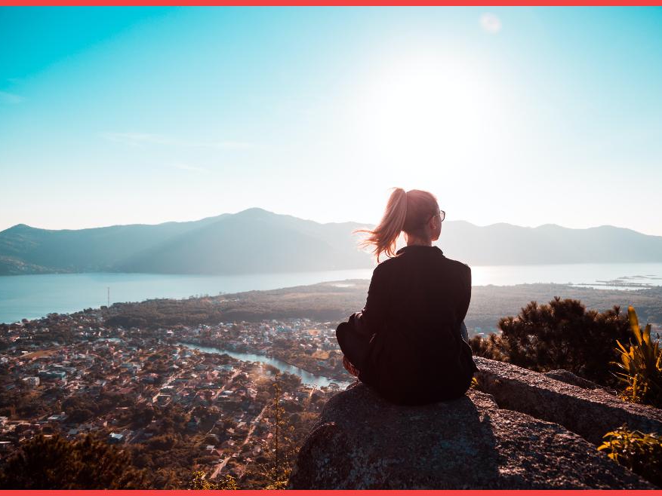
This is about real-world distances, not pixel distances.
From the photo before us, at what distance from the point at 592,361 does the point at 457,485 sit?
26.7 ft

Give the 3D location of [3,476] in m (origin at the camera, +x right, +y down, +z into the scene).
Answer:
(-3.36, 2.37, 3.57)

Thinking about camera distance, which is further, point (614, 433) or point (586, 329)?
point (586, 329)

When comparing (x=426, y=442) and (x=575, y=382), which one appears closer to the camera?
(x=426, y=442)

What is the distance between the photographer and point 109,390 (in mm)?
24288

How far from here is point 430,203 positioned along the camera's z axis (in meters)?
2.86

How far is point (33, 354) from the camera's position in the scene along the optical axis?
3785 centimetres

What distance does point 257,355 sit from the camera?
126 ft

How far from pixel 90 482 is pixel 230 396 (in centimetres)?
2023

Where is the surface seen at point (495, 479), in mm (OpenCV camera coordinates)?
(996, 1400, 1960)

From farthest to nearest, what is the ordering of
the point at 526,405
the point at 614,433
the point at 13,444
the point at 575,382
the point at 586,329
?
the point at 13,444, the point at 586,329, the point at 575,382, the point at 526,405, the point at 614,433

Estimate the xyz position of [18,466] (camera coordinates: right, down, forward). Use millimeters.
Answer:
(-3248, 2287, 3611)

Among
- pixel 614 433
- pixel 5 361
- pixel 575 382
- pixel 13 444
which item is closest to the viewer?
pixel 614 433

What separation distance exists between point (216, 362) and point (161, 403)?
39.2ft

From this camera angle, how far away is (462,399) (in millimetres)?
2991

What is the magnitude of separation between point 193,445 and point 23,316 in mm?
77873

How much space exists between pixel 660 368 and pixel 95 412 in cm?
2604

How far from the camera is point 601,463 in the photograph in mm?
2015

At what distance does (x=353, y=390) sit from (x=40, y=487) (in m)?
3.23

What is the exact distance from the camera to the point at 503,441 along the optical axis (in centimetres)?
230

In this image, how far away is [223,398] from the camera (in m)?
21.6

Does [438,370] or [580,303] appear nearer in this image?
[438,370]

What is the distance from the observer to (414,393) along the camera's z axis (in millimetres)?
2707
